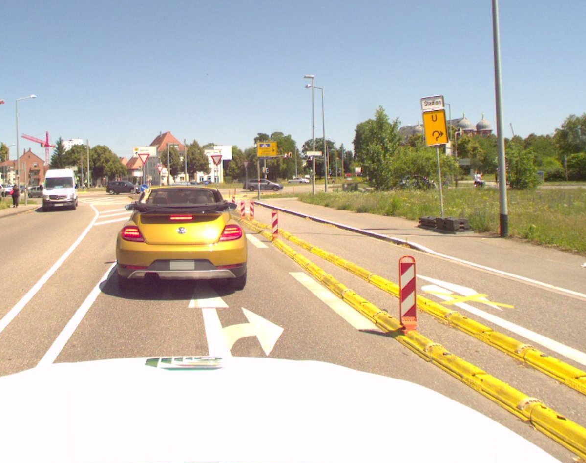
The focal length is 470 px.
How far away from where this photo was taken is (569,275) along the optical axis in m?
8.49

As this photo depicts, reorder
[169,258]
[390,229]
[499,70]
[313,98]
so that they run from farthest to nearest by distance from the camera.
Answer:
[313,98], [390,229], [499,70], [169,258]

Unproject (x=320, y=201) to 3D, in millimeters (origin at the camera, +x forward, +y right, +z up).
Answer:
(26230, 1177, 1610)

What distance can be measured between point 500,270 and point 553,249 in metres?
2.45

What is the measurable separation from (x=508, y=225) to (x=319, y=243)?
416 cm

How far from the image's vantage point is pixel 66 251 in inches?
387

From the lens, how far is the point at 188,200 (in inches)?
284

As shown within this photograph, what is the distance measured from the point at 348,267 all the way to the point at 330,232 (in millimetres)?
5770

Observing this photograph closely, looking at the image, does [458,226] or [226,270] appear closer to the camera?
[226,270]

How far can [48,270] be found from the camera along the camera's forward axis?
7.71 metres

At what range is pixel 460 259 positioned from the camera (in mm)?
9840

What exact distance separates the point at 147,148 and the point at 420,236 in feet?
86.3

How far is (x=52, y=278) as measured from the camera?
7064mm

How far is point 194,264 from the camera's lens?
19.6ft

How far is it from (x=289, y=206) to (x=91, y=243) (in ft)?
51.1

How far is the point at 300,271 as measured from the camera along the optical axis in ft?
26.5

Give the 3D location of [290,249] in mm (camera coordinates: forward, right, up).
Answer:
(10038, -140, -345)

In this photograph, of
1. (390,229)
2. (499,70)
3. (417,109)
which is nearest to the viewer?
(499,70)

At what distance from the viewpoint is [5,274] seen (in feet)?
24.0

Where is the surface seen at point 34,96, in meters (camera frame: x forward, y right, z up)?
(40.62, -24.94, 12.77)

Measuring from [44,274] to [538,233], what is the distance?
396 inches

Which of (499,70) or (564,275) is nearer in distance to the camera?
(564,275)

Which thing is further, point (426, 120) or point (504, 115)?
point (426, 120)
